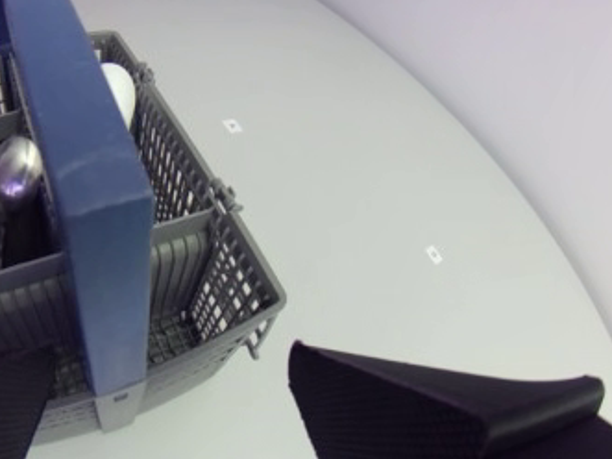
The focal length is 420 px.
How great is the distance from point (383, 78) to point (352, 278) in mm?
365

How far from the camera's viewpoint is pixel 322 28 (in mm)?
629

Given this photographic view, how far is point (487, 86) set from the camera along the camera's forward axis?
56.4cm

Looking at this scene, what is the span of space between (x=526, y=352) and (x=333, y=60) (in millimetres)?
443

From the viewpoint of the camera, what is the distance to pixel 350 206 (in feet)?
1.305

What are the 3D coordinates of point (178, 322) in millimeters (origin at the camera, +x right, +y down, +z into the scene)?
(-77, 58, 247)

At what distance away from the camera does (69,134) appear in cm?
6.3

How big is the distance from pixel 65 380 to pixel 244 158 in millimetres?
249

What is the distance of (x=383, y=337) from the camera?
1.072 ft

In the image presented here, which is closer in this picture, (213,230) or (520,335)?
(213,230)

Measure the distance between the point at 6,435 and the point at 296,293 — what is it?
0.263 meters

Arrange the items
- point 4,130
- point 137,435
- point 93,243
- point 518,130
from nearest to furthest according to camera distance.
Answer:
point 93,243 < point 4,130 < point 137,435 < point 518,130

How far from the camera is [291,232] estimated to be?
0.351 metres

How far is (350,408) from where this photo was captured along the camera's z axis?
0.080 metres

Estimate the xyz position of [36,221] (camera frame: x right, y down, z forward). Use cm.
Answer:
(-12.8, -0.5, 17.2)

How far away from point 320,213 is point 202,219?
0.641 ft

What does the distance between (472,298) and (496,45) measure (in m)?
0.368

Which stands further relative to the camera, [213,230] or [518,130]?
[518,130]

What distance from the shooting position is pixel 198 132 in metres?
0.380

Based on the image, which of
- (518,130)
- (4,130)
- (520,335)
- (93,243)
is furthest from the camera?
(518,130)

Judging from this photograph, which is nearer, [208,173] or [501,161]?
[208,173]

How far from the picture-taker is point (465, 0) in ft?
1.738

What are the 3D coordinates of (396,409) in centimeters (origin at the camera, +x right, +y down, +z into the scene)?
(1.7, 3.0, 6.6)
